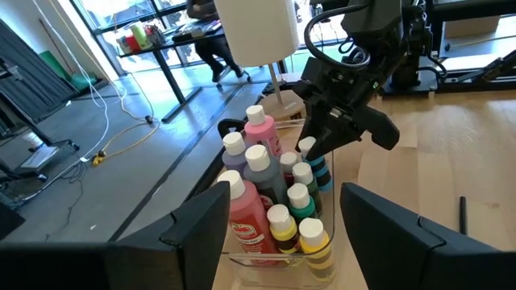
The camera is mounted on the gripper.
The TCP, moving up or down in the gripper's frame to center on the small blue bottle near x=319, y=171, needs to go 0.119 m down.
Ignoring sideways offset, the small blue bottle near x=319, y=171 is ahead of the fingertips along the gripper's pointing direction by 0.277 m.
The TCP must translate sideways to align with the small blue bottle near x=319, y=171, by 0.082 m right.
